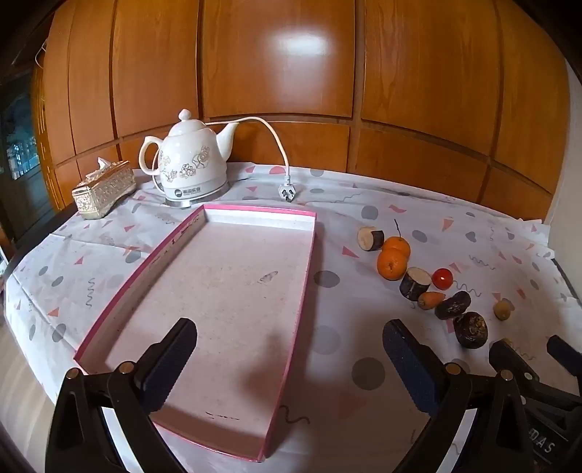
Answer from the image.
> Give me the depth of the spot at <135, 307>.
203 mm, roughly.
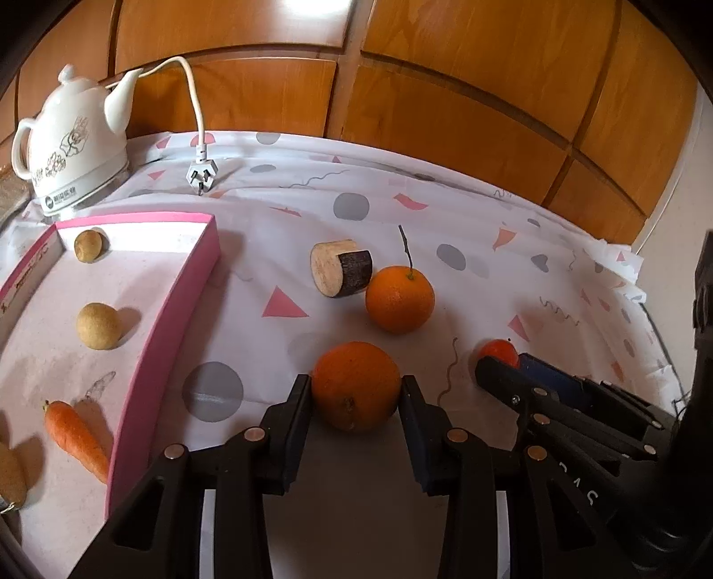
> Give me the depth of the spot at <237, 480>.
56 mm, roughly.
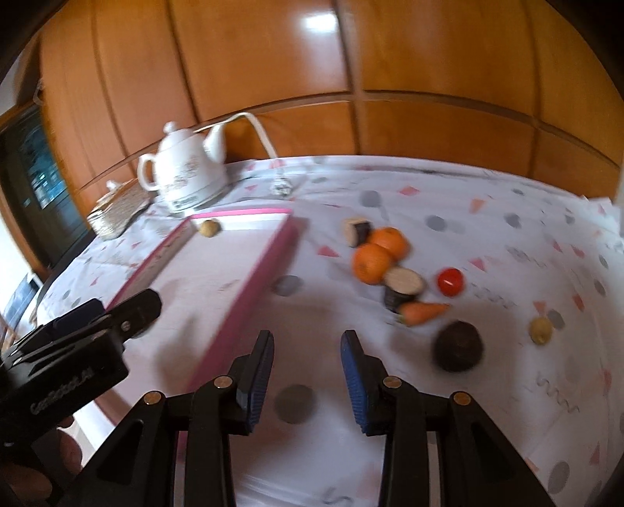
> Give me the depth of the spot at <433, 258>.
243 mm, roughly.
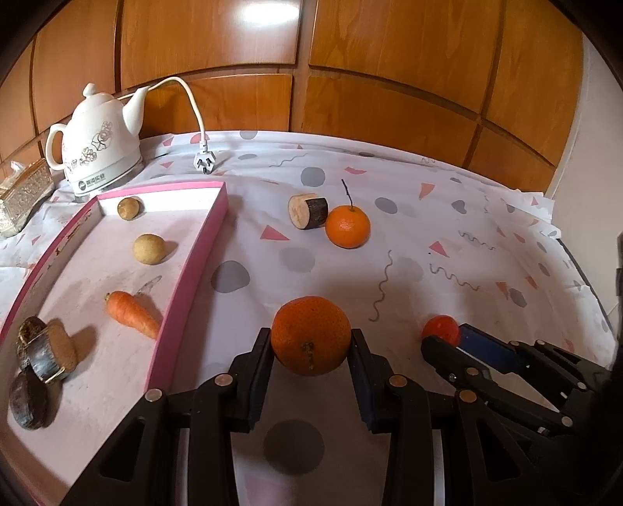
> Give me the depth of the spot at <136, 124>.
254 mm, roughly.
